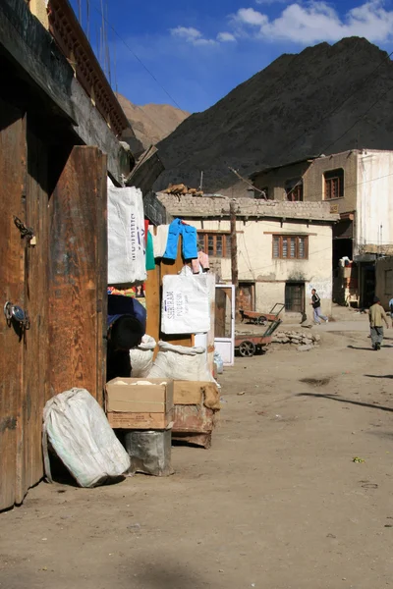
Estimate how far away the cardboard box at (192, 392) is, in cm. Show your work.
Edges: (173, 383), (207, 383)
Real span ≈ 33.7 cm
Apparent span = 207 - 173 = 34 px
Focal length ≈ 610 px
Depth = focal length × real span / apparent span = 610 × 33.7 / 34 = 604.6 cm
